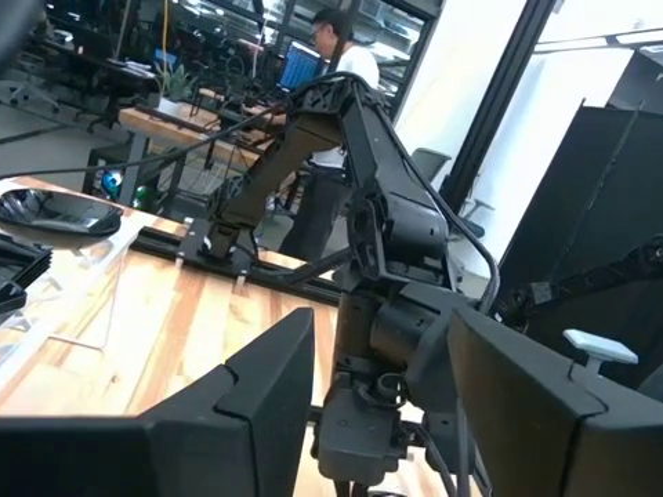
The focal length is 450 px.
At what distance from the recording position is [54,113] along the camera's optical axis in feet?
13.421

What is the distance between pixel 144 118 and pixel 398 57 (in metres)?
2.827

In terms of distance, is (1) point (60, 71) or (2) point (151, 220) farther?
(1) point (60, 71)

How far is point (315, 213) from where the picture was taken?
2186 millimetres

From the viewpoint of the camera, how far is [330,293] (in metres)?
0.830

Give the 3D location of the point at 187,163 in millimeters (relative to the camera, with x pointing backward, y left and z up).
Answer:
(-3012, 959, 565)

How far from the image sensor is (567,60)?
3424mm

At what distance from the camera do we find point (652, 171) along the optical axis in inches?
80.23

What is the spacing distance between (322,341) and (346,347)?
0.372 meters

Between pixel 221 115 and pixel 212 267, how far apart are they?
1275 mm

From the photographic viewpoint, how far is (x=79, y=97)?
406.1 cm

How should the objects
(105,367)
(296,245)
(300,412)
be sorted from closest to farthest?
(300,412) → (105,367) → (296,245)

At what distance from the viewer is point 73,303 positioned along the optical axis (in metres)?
0.327

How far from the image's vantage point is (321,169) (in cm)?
207.8

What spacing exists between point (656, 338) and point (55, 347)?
6.833ft

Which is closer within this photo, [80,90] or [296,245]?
[296,245]

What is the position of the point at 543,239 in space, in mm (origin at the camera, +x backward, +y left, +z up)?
(-2575, -1241, 52)
